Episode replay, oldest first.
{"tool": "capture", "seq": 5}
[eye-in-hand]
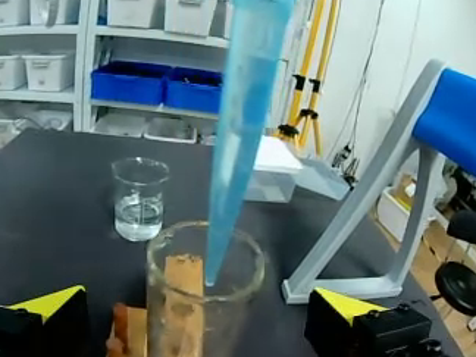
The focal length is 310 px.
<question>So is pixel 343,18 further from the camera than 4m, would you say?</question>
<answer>no</answer>
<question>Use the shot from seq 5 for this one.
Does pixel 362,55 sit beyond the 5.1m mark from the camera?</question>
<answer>no</answer>
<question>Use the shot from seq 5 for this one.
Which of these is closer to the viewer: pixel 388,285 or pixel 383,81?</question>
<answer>pixel 388,285</answer>
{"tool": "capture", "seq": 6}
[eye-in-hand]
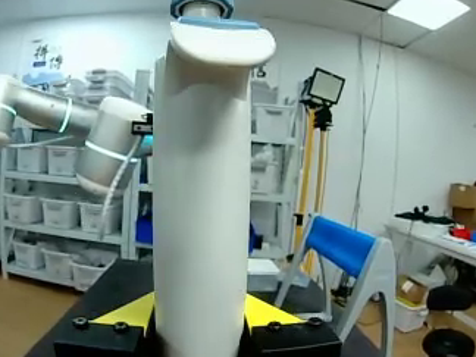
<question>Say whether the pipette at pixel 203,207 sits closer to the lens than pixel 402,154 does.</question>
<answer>yes</answer>
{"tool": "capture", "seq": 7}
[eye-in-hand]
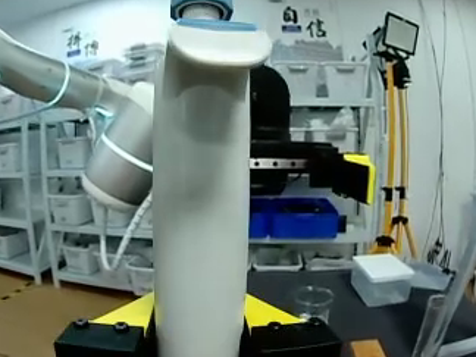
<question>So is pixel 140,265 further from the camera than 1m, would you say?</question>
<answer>yes</answer>
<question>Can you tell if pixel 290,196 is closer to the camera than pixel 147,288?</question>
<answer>no</answer>
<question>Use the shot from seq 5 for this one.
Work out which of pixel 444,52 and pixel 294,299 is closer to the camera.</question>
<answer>pixel 294,299</answer>
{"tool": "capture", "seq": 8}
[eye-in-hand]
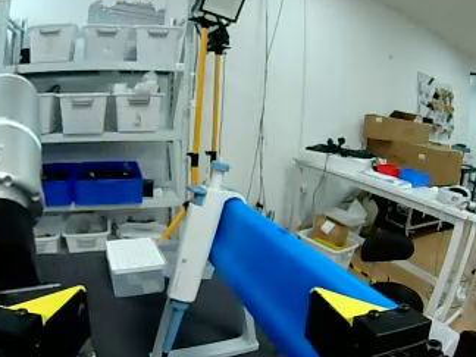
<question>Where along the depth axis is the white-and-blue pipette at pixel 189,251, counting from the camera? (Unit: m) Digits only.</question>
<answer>0.29</answer>
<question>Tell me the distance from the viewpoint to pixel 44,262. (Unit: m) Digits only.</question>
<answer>0.60</answer>
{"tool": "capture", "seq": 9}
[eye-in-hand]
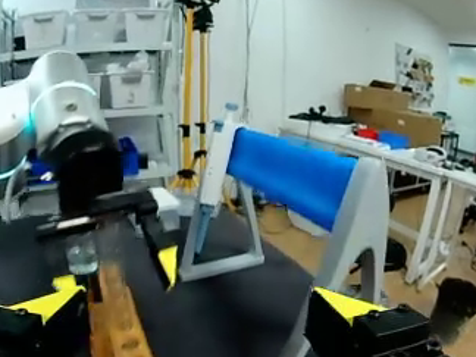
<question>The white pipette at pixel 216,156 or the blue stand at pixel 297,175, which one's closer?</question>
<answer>blue stand</answer>
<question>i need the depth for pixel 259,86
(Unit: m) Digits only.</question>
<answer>2.81</answer>
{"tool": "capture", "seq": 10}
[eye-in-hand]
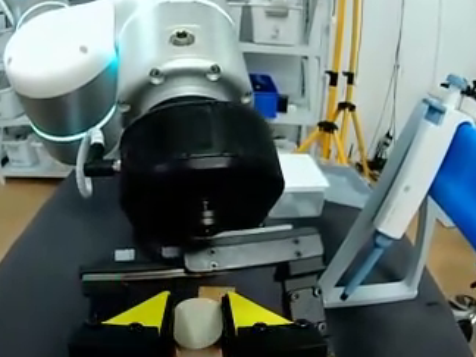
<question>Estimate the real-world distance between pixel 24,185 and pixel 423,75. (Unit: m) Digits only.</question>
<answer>3.39</answer>
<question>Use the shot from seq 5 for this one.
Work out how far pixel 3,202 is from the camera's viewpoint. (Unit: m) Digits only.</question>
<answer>0.34</answer>
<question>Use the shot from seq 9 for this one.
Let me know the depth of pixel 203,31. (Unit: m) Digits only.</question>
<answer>1.98</answer>
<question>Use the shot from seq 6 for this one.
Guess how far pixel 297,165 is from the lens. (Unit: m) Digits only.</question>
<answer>2.21</answer>
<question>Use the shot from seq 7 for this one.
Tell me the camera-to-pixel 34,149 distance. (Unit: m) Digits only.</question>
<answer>2.22</answer>
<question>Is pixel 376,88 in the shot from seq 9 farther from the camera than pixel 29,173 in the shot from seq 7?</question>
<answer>yes</answer>
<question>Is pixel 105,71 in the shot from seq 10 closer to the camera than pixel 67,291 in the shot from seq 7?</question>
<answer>yes</answer>
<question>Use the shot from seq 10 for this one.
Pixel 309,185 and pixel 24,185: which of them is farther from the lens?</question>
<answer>pixel 24,185</answer>
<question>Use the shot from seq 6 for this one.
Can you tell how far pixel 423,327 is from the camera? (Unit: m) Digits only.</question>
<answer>2.01</answer>
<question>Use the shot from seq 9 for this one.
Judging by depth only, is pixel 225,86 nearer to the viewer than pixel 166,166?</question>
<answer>no</answer>
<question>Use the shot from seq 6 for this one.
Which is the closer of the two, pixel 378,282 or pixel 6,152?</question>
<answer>pixel 378,282</answer>
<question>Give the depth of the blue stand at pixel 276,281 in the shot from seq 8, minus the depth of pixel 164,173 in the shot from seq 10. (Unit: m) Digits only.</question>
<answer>0.11</answer>
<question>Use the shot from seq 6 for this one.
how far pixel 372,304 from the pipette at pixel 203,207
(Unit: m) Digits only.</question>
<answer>3.00</answer>
